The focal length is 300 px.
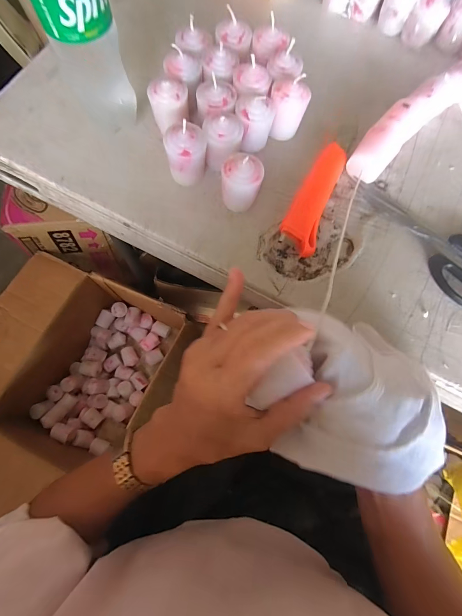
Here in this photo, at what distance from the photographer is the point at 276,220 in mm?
299

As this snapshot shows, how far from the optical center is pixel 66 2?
0.677 ft

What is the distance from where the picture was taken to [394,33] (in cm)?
38.1

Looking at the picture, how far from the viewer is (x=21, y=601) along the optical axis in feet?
0.57

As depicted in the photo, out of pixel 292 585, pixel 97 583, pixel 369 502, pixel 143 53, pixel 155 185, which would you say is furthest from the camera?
pixel 143 53

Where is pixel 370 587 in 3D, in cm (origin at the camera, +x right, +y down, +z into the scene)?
(13.5, 27.0, 29.0)

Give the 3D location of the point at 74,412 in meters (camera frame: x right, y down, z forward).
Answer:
(-0.391, 0.261, 0.749)

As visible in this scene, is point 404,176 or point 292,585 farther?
point 404,176

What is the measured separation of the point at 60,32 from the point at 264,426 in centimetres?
31.8

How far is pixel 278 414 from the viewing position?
192mm

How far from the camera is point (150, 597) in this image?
0.19m

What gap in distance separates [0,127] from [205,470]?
432 millimetres

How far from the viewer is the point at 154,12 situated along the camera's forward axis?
1.222 feet

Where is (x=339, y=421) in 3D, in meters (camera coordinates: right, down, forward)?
(0.073, 0.076, 0.200)

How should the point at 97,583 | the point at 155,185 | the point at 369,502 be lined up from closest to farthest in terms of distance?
the point at 97,583 → the point at 369,502 → the point at 155,185

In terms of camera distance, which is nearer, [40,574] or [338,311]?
[40,574]

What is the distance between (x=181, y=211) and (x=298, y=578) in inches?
12.77

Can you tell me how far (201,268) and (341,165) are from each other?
182 millimetres

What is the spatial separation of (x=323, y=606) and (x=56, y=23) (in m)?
0.46

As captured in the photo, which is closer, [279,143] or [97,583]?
[97,583]

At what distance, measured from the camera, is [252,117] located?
284 millimetres

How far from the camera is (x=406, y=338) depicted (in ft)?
0.90

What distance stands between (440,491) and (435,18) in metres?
0.93
